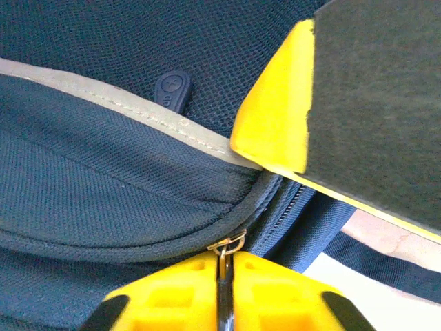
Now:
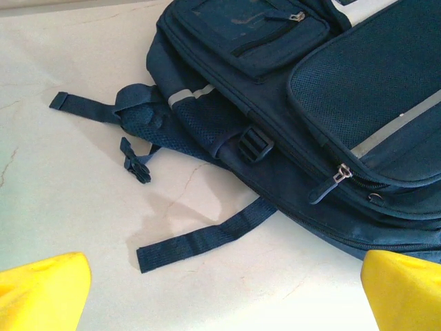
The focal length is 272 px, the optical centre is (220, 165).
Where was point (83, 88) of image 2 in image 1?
out of view
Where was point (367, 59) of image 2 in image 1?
out of view
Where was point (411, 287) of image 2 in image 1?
on the gripper
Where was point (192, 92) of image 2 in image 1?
out of view
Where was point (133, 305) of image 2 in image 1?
out of view
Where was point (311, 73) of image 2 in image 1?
out of view
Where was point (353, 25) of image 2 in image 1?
out of view
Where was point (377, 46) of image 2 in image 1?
out of view
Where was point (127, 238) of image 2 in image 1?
out of view
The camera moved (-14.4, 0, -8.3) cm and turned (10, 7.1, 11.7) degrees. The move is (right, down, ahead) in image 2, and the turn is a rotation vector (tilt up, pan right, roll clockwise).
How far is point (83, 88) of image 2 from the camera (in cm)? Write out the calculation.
Same point in image 1: out of view, so can't triangulate
Estimated depth ≈ 35.4 cm
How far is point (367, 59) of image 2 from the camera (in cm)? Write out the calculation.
Same point in image 1: out of view, so can't triangulate
Estimated depth ≈ 25.2 cm
